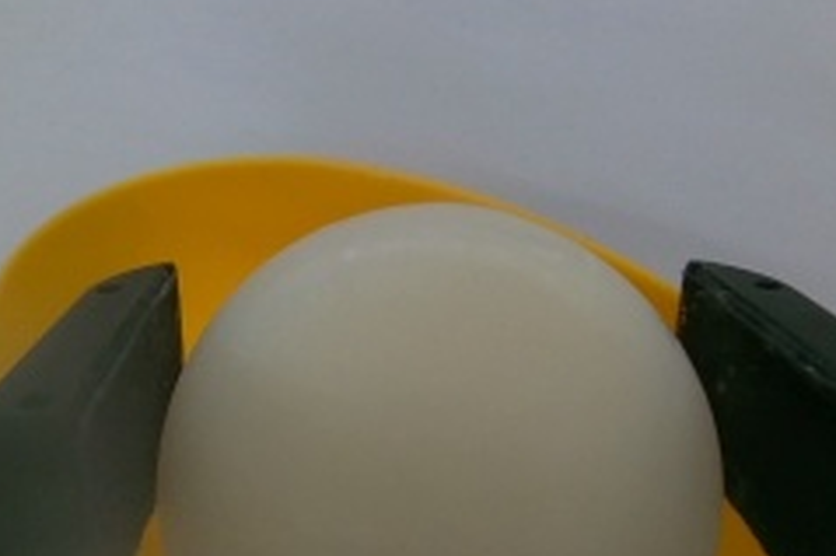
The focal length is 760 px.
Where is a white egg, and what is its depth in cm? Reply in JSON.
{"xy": [435, 438], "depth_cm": 7.3}
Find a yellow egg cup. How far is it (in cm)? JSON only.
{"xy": [201, 215], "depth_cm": 11.5}
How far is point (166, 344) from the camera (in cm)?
9.2
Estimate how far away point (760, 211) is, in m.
0.171
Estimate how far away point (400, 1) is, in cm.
20.2
